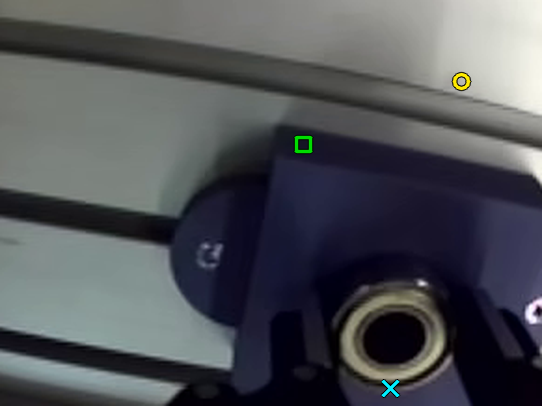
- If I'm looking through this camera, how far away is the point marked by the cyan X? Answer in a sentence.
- The camera depth at the point marked by the cyan X is 17.6 cm.
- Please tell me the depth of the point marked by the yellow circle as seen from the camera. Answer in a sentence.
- From where the picture was taken, the point marked by the yellow circle is about 18.2 cm away.
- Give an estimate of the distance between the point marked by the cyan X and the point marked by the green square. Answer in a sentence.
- The vector from the point marked by the cyan X to the point marked by the green square has a length of 6.5 cm.
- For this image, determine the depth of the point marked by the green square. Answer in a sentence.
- The camera sees the point marked by the green square at a depth of 17.6 cm.
